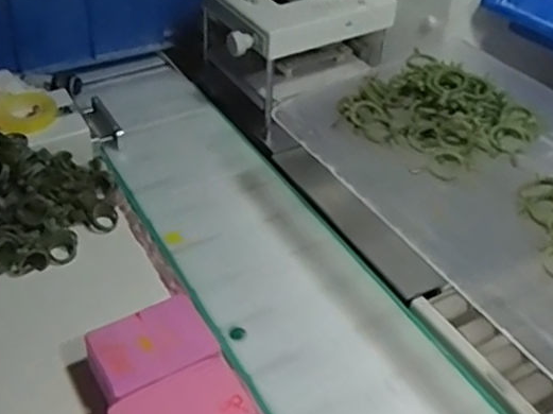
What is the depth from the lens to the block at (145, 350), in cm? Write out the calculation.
Edge pixels: (92, 371), (202, 319)
Actual size parallel to the image plane ≈ 7.2 cm
Size in pixels = √((202 - 92)² + (371 - 319)²) = 122 px
Focal length ≈ 700 px
Depth = focal length · actual size / size in pixels = 700 · 7.2 / 122 = 41.3 cm
